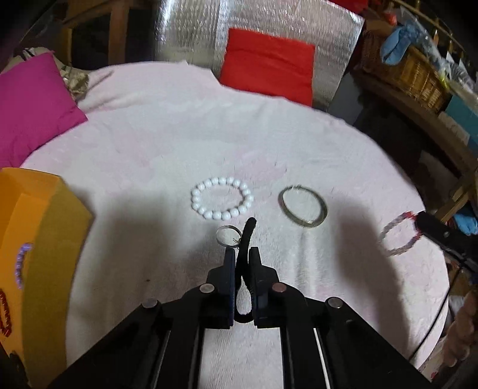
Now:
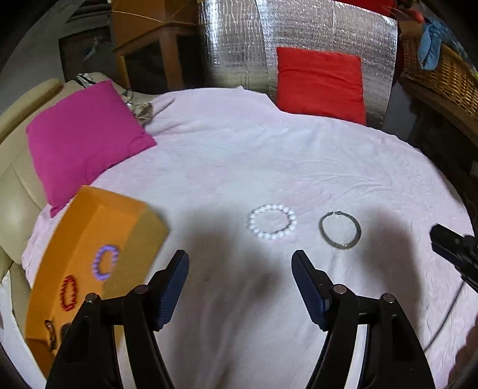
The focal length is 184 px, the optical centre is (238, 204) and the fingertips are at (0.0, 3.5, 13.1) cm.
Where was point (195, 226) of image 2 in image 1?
[125, 208]
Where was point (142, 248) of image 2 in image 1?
[60, 242]
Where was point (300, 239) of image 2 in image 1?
[260, 217]
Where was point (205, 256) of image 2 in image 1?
[140, 247]
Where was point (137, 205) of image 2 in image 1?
[48, 185]
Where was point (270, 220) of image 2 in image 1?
[220, 196]
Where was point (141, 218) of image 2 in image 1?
[53, 202]
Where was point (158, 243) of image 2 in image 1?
[82, 233]
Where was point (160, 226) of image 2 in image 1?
[81, 211]
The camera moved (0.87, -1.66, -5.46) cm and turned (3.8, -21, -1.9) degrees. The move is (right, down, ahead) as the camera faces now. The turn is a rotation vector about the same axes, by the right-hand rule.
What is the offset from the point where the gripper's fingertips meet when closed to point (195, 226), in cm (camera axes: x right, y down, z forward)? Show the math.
Match in image 1: (125, 208)
Lens distortion: too large to triangulate
Estimated depth ≈ 25.6 cm
Right of the camera ≈ -6.2 cm
Down from the camera ≈ 3.1 cm
From the fingertips = (right, down, depth) - fingertips = (-6.2, 3.1, 25.6) - (0.0, 3.5, 13.1) = (-6.2, -0.4, 12.5) cm
Between the fingers? no
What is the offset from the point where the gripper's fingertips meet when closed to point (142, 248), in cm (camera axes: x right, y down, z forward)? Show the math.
Match in image 1: (60, 242)
Lens distortion: too large to triangulate
Estimated depth ≈ 18.9 cm
Right of the camera ≈ -11.3 cm
Down from the camera ≈ 5.1 cm
From the fingertips = (right, down, depth) - fingertips = (-11.3, 5.1, 18.9) - (0.0, 3.5, 13.1) = (-11.3, 1.6, 5.8) cm
Between the fingers? no
